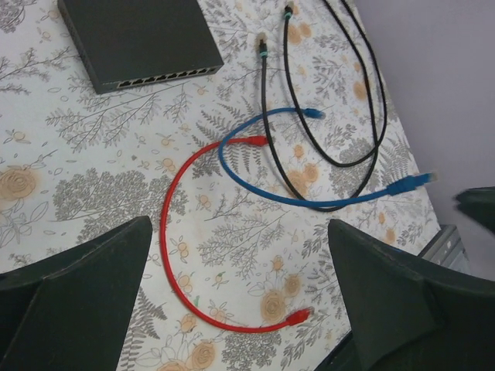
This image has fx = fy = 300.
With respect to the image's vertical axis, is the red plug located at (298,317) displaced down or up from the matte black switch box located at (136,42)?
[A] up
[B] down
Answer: [B] down
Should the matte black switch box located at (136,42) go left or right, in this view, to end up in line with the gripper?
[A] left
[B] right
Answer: [B] right
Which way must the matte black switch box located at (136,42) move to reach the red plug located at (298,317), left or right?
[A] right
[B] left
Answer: [A] right
